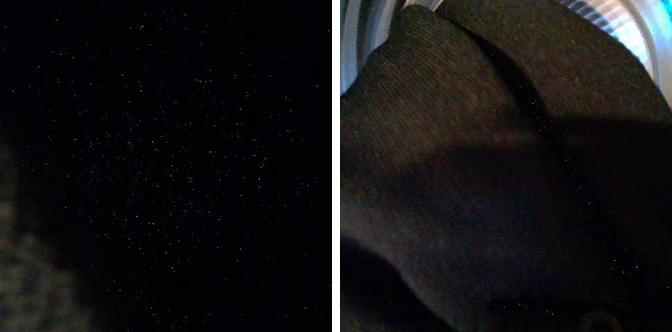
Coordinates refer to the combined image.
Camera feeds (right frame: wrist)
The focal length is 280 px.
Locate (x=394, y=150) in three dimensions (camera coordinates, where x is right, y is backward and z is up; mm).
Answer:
(-24, -64, 3)

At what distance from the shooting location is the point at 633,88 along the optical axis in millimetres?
66

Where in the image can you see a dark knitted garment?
(480, 173)

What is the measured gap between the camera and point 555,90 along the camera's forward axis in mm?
65

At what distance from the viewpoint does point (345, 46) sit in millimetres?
392

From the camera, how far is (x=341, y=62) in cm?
39.6

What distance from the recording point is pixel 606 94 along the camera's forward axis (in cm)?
6.3

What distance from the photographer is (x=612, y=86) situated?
0.07 metres

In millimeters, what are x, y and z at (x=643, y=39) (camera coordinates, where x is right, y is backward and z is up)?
(208, -407, 192)

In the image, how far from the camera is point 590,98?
0.206 ft

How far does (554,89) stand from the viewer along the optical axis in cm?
6.5
